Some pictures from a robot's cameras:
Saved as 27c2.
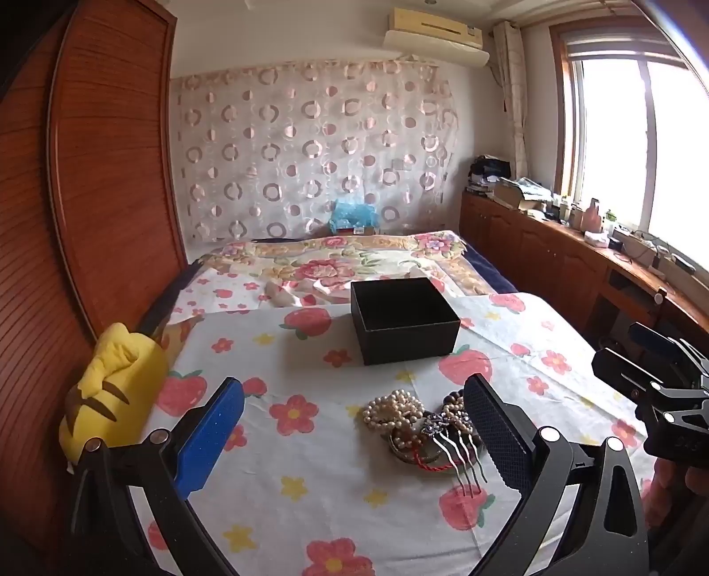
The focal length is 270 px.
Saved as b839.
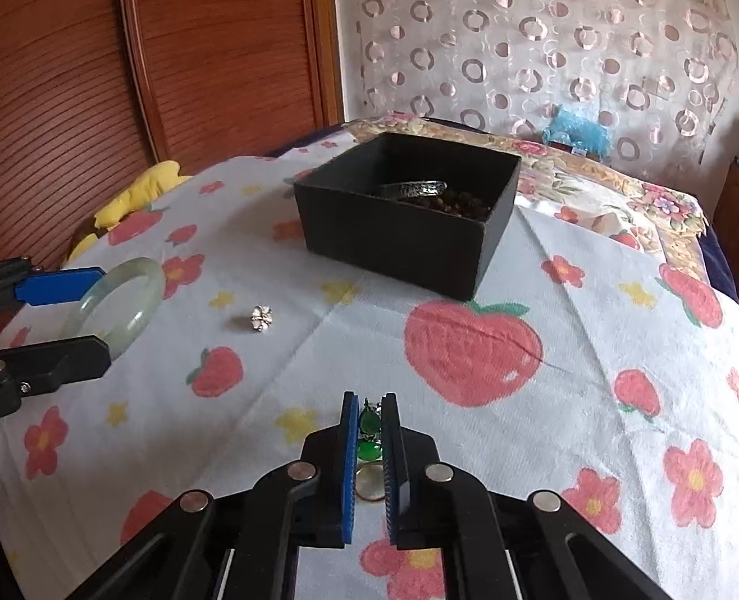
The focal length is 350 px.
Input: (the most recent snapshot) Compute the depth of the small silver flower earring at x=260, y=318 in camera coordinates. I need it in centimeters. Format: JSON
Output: {"value_cm": 19}
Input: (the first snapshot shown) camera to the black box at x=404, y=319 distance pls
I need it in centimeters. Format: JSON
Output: {"value_cm": 44}
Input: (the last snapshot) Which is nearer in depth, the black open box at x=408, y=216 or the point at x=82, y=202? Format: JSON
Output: {"value": "black open box at x=408, y=216"}
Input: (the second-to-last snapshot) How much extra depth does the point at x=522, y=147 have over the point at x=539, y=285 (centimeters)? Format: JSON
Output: {"value_cm": 21}
